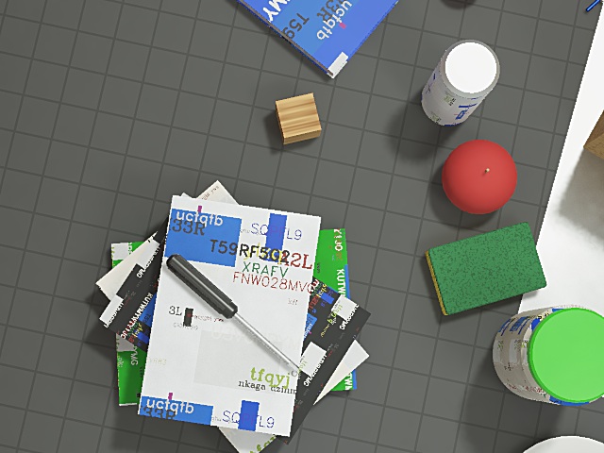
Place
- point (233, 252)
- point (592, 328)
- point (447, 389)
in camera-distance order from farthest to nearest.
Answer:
point (447, 389)
point (233, 252)
point (592, 328)

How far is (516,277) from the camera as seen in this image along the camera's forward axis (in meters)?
1.113

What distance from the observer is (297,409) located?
3.507ft

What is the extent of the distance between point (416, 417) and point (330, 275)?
0.161m

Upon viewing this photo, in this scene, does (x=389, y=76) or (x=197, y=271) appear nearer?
(x=197, y=271)

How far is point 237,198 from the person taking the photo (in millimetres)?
1138

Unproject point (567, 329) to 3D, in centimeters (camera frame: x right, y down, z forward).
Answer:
(22.4, 8.7, 98.0)

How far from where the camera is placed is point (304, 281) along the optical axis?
1049 millimetres

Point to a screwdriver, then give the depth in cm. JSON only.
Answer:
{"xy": [218, 300], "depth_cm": 103.0}

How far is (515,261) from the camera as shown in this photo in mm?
1114

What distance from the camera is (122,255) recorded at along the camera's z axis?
3.647ft

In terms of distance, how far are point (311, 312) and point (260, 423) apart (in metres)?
0.115

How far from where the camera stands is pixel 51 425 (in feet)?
3.638

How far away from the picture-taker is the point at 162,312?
3.420 feet

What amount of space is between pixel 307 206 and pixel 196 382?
0.701 feet

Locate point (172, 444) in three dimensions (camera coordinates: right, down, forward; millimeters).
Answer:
(-124, 209, 1110)

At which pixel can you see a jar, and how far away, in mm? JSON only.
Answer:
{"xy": [552, 355], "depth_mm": 978}

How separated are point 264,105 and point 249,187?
0.273ft

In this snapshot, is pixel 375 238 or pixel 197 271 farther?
pixel 375 238
